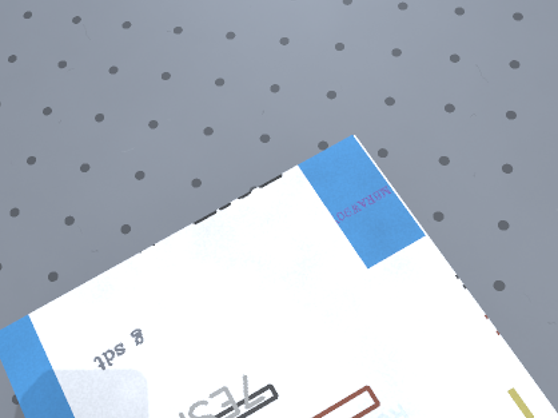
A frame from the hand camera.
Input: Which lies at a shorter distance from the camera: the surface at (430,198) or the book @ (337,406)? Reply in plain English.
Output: Weighing the surface at (430,198) against the book @ (337,406) for camera distance, the nearer is the book @ (337,406).
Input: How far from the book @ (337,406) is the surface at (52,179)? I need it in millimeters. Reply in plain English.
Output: The surface at (52,179) and the book @ (337,406) are 143 millimeters apart.
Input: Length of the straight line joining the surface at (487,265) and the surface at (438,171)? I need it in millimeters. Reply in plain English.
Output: The 3D distance between the surface at (487,265) and the surface at (438,171) comes to 40 millimeters.
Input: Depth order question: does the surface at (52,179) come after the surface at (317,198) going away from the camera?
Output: Yes
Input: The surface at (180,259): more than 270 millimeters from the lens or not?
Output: No
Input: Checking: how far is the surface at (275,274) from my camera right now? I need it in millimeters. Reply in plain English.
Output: Along the camera's viewing axis, the surface at (275,274) is 212 millimeters out.
